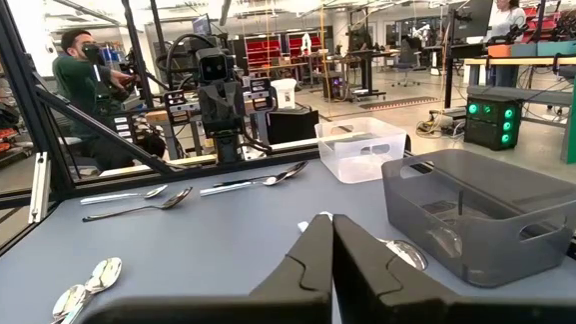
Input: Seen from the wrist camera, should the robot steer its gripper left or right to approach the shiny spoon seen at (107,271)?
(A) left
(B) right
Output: (A) left
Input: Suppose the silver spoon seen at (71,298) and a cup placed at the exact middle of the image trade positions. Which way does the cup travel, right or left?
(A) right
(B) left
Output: (B) left
